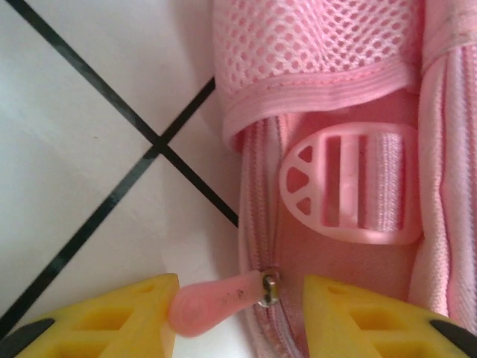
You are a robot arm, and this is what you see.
I need to move sideways to line up with the pink strap buckle at 351,183, and the move is 34 mm to the right.
The camera depth at the pink strap buckle at 351,183 is 90 mm.
In the end effector frame, the vertical misalignment between the approach axis and the pink strap buckle at 351,183 is 31 mm up.
